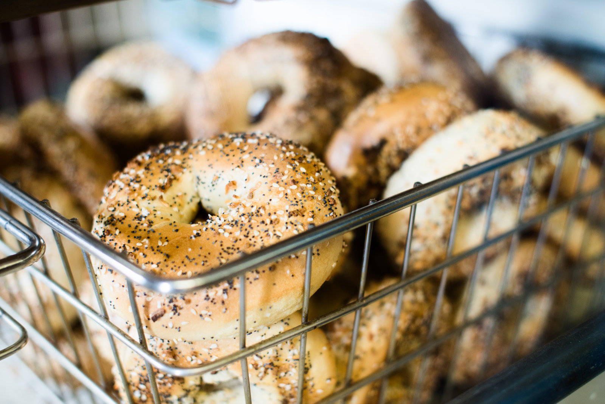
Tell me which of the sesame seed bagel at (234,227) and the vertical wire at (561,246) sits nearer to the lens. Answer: sesame seed bagel
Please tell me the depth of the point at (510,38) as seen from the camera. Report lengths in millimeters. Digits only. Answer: 468
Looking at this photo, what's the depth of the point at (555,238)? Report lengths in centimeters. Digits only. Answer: 38
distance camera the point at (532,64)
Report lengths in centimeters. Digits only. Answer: 42
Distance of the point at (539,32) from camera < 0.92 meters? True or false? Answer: True.
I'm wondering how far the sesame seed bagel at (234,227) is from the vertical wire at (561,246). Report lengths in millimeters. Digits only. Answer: 214
